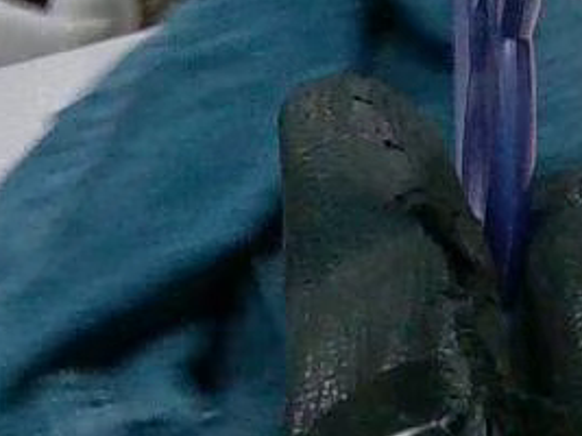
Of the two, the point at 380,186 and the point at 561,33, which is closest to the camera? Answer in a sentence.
Of the point at 561,33 and the point at 380,186, the one nearer the lens is the point at 380,186.
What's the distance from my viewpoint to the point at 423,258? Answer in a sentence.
The point at 423,258 sits 66 mm from the camera.
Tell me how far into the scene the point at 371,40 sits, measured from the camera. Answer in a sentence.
The camera is separated from the point at 371,40 by 262 mm.
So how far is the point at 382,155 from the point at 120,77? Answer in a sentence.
A straight line from the point at 382,155 to the point at 120,77 would be 194 mm long.
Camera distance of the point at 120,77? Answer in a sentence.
From where the picture was taken, the point at 120,77 is about 259 mm away.
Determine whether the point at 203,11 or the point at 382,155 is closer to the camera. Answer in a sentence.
Checking the point at 203,11 against the point at 382,155, the one with less depth is the point at 382,155.
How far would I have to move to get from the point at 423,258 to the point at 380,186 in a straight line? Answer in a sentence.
The distance of the point at 423,258 from the point at 380,186 is about 10 mm.
